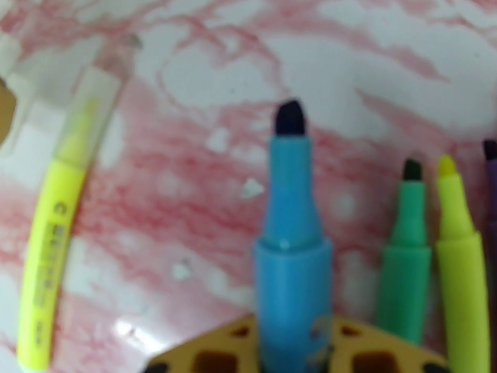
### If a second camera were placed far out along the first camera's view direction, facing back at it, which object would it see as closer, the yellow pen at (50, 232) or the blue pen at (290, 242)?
The yellow pen.

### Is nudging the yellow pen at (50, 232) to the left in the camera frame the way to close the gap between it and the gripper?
No.

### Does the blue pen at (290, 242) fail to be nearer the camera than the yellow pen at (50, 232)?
No.

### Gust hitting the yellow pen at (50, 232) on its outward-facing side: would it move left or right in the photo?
Right.

